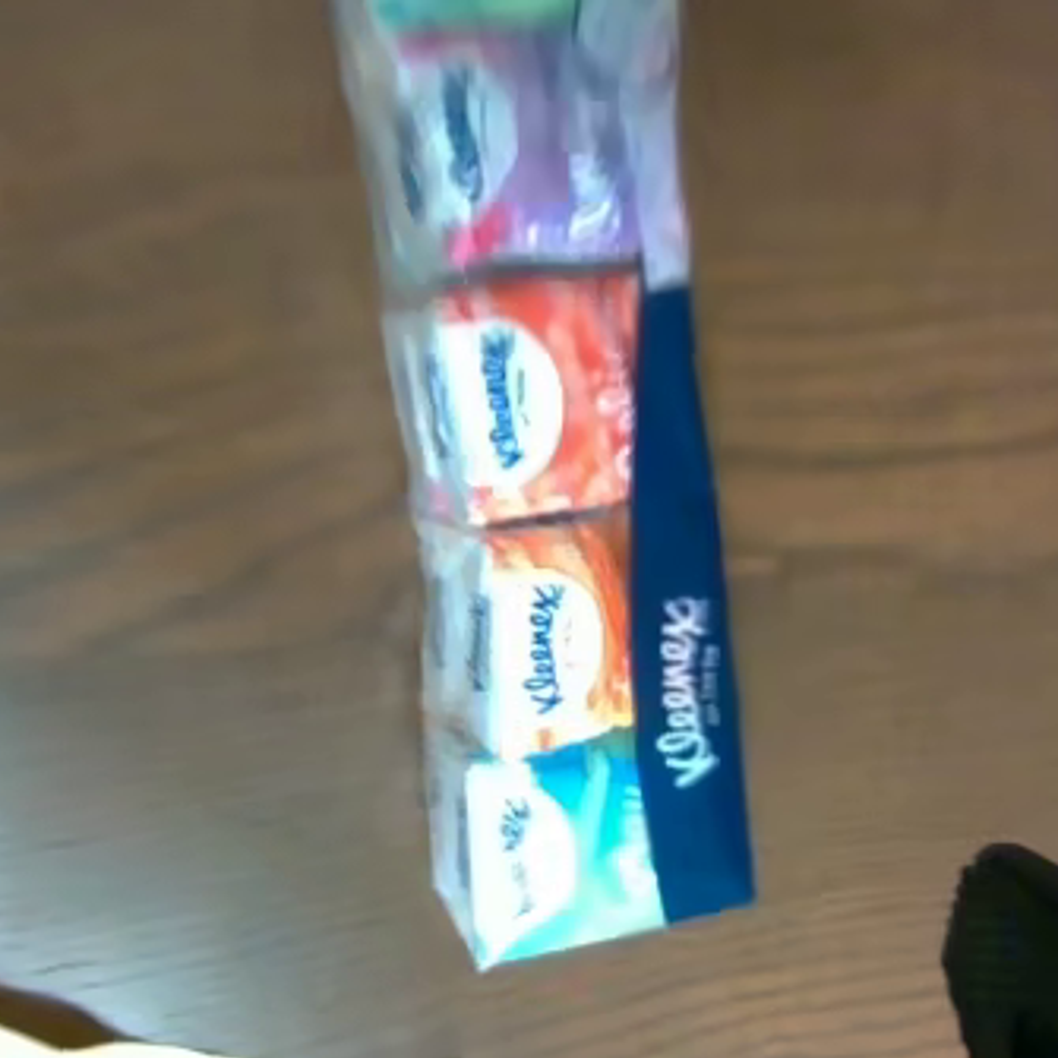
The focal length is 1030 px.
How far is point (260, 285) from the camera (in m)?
0.271
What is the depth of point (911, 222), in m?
0.308
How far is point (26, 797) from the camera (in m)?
0.273
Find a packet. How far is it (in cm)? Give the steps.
Location: (513, 352)
Endpoints: (507, 279), (541, 516)
Apparent span = √((541 − 507)² + (516 − 279)²) = 239 px
Real span ≈ 5.2 cm
Distance from the camera = focal length × real span / apparent span = 1030 × 5.2 / 239 = 22.4 cm
